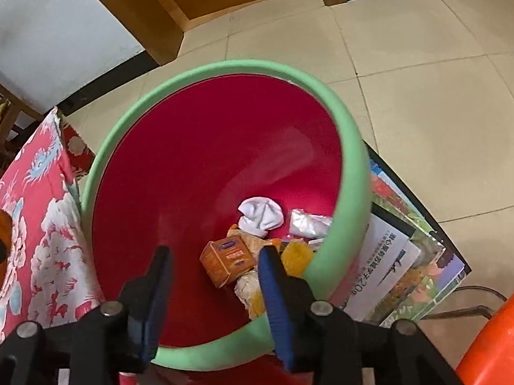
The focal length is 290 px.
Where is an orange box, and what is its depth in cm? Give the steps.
Position in the image: (225, 258)
Edges: (206, 271), (245, 245)
Apparent size = sqrt((245 - 206)^2 + (271 - 245)^2) = 47 px
Real size ≈ 6.0 cm
Distance = focal length * real size / apparent size = 290 * 6.0 / 47 = 37.0 cm
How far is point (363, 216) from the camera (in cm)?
12.8
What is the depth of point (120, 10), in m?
1.137
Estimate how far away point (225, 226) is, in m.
0.420
